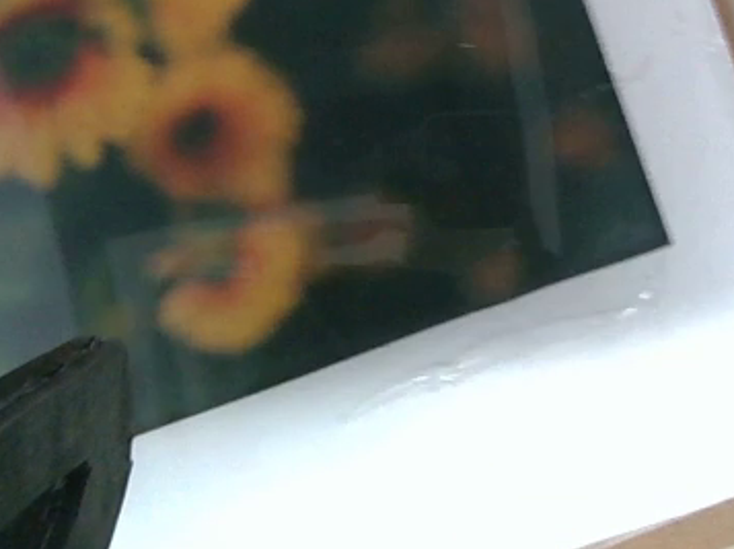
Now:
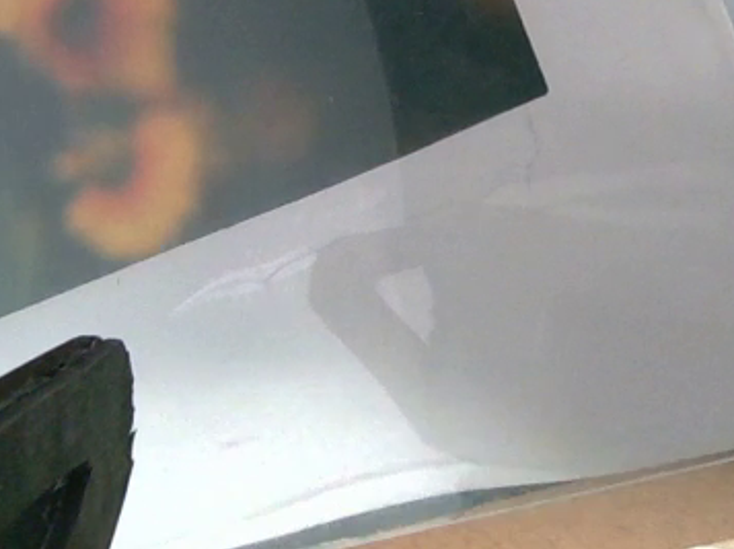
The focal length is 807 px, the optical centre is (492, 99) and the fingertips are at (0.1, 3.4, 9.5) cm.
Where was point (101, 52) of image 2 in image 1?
[217, 166]
